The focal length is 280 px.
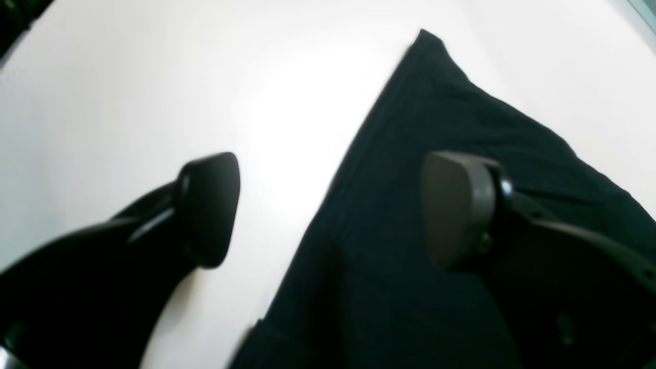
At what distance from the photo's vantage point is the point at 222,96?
0.672ft

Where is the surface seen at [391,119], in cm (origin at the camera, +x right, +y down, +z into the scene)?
(4.8, -5.6, 23.0)

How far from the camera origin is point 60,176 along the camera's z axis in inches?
6.74

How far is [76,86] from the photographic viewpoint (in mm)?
185

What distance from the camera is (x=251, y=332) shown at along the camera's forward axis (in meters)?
0.175

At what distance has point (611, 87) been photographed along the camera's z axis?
30.4 cm

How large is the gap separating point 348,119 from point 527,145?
144 mm

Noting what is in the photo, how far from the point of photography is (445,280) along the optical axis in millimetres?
180

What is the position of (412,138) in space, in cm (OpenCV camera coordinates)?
(6.2, -3.9, 21.8)

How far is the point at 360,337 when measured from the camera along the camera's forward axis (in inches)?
6.36

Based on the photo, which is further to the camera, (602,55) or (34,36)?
(602,55)

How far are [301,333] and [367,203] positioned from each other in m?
0.091

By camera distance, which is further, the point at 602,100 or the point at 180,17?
the point at 602,100

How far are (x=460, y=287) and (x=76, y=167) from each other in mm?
258

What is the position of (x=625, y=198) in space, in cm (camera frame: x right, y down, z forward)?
(25.2, 0.9, 23.6)

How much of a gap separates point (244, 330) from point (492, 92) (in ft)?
0.947

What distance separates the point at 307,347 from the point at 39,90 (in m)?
0.238

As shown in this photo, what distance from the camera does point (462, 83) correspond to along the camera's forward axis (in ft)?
0.833

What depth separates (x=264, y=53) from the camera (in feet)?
0.724

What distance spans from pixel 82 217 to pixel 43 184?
0.105ft

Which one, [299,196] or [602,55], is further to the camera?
[602,55]
